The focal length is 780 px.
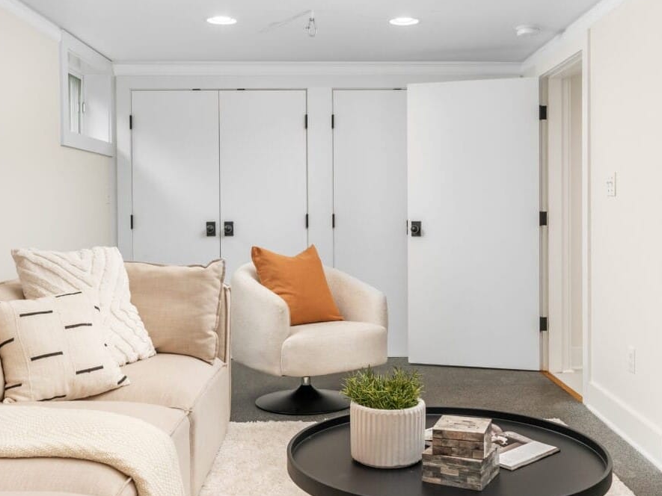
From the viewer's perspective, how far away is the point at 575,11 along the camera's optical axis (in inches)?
163

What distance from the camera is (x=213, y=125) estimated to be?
569cm

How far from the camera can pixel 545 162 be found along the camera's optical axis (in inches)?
204

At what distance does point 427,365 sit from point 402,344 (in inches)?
18.7

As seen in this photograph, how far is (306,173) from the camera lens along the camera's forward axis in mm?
5714

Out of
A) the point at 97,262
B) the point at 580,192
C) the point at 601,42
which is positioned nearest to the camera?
the point at 97,262

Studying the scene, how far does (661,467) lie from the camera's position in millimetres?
3192

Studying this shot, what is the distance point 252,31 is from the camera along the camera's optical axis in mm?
4611

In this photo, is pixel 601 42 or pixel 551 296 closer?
pixel 601 42

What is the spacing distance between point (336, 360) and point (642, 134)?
1861mm

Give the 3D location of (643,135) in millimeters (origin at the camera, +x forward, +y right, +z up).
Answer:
(3387, 1387, 500)

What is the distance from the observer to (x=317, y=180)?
18.8 feet

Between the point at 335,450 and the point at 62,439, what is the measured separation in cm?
81

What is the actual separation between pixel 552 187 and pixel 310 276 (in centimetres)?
187

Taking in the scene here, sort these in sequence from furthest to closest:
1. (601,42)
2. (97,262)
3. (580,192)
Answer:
(580,192)
(601,42)
(97,262)

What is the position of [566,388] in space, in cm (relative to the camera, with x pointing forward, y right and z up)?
(466, 142, -84)

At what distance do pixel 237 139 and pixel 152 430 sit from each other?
3738 mm

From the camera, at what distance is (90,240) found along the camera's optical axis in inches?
202

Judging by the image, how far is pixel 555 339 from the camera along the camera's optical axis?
17.2 ft

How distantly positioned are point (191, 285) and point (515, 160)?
2.61m

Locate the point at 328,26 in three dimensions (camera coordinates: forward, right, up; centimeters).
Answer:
(450, -1, 130)

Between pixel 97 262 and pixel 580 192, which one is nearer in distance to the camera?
pixel 97 262
